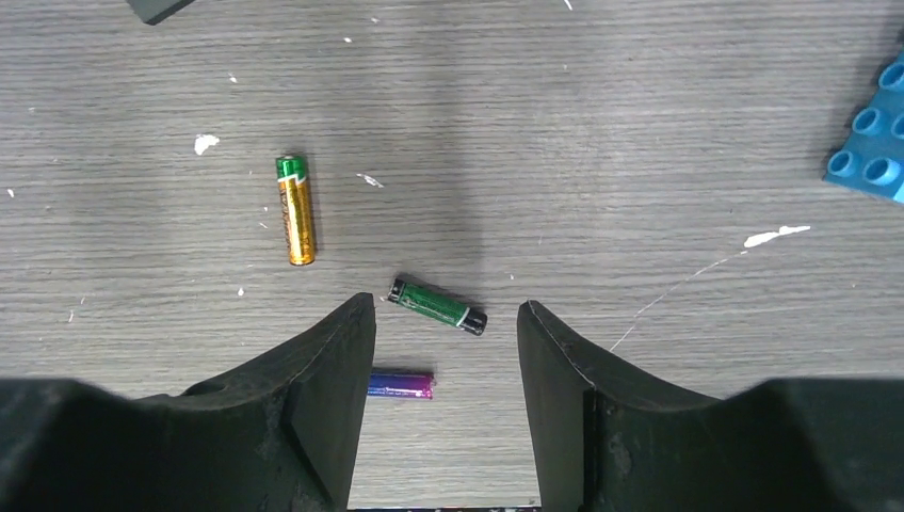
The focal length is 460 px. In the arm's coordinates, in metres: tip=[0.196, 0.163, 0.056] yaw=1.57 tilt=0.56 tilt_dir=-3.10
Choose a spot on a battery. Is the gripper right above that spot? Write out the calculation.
Battery: at (409, 296)
Where the gripper would land: (450, 262)
Gap right in the picture ≈ -0.017 m
Gap up in the picture ≈ -0.013 m
Picture right, in the arm's axes = (cos(yaw), sin(yaw)) = (cos(1.57), sin(1.57)) = (0.001, 1.000)
Picture up, in the arm's axes = (-sin(yaw), cos(yaw)) = (-1.000, 0.001)
Move = gap right · picture right + gap up · picture up = -0.017 · (0.001, 1.000) + (-0.013) · (-1.000, 0.001) = (0.013, -0.017) m
New position = tip + move = (0.196, 0.163) + (0.013, -0.017) = (0.209, 0.146) m
Length of the move = √(0.013² + (-0.017)²) = 0.021 m
Lined up (within 0.02 m)? 0.021 ≥ 0.02, so no
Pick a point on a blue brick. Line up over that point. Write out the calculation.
Blue brick: at (865, 168)
Where the gripper would land: (450, 262)
Gap right in the picture ≈ 0.147 m
Gap up in the picture ≈ 0.043 m
Picture right, in the arm's axes = (cos(yaw), sin(yaw)) = (cos(1.57), sin(1.57)) = (0.001, 1.000)
Picture up, in the arm's axes = (-sin(yaw), cos(yaw)) = (-1.000, 0.001)
Move = gap right · picture right + gap up · picture up = 0.147 · (0.001, 1.000) + 0.043 · (-1.000, 0.001) = (-0.043, 0.147) m
New position = tip + move = (0.196, 0.163) + (-0.043, 0.147) = (0.153, 0.310) m
Length of the move = √((-0.043)² + 0.147²) = 0.153 m
Already lined up (within 0.02 m)? 0.153 ≥ 0.02, so no
